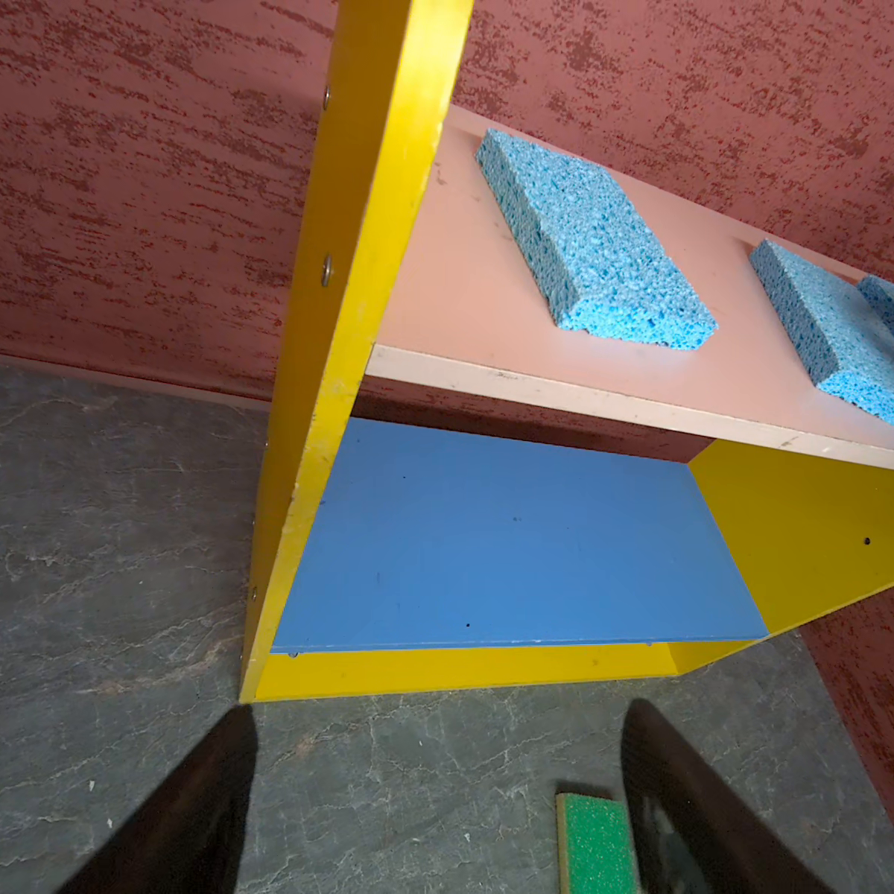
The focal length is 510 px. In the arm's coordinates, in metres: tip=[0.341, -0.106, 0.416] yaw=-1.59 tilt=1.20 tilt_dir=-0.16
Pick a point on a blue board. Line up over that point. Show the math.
Blue board: pixel (476, 541)
Going straight down, the gripper lands at: (246, 868)
Error right in the image ≈ 0.138 m
Error up in the image ≈ 0.210 m
Image right, in the arm's axes = (cos(yaw), sin(yaw)) = (cos(-1.59), sin(-1.59)) = (-0.019, -1.000)
Image up, in the arm's axes = (-sin(yaw), cos(yaw)) = (1.000, -0.019)
Move = error right × image right + error up × image up = 0.138 × (-0.019, -1.000) + 0.210 × (1.000, -0.019) = (0.207, -0.142) m
Target = tip + move = (0.341, -0.106) + (0.207, -0.142) = (0.548, -0.248) m
Distance to move = √(0.207² + (-0.142)²) = 0.251 m
Lined up before moving (within 0.02 m)? 0.251 ≥ 0.02, so no
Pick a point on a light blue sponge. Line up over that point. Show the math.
Light blue sponge: pixel (610, 281)
Going straight down, the gripper lands at: (246, 868)
Error right in the image ≈ 0.068 m
Error up in the image ≈ 0.151 m
Image right, in the arm's axes = (cos(yaw), sin(yaw)) = (cos(-1.59), sin(-1.59)) = (-0.019, -1.000)
Image up, in the arm's axes = (-sin(yaw), cos(yaw)) = (1.000, -0.019)
Move = error right × image right + error up × image up = 0.068 × (-0.019, -1.000) + 0.151 × (1.000, -0.019) = (0.150, -0.071) m
Target = tip + move = (0.341, -0.106) + (0.150, -0.071) = (0.491, -0.177) m
Distance to move = √(0.150² + (-0.071)²) = 0.166 m
Lined up before moving (within 0.02 m)? 0.166 ≥ 0.02, so no
